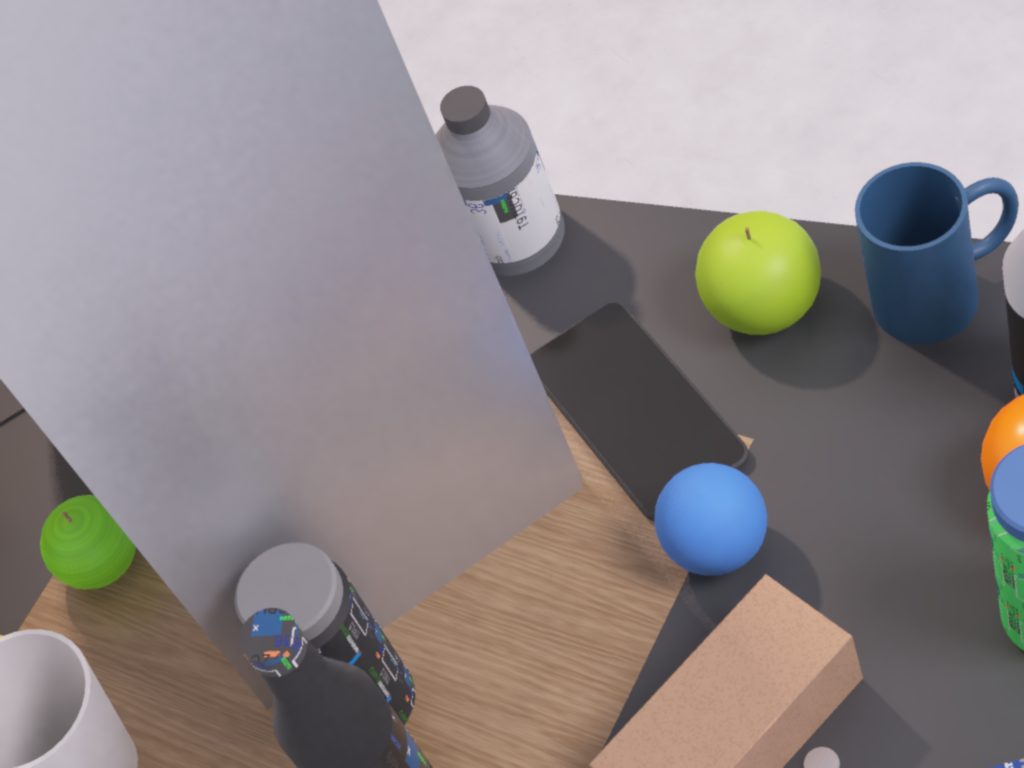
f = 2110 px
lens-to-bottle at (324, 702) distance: 1.08 metres
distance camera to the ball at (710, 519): 1.22 metres
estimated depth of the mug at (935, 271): 1.26 metres
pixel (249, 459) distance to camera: 1.13 metres
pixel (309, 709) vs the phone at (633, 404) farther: the phone at (633, 404)
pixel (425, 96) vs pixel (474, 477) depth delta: 1.17 metres
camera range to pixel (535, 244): 1.41 metres
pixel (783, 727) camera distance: 1.16 metres
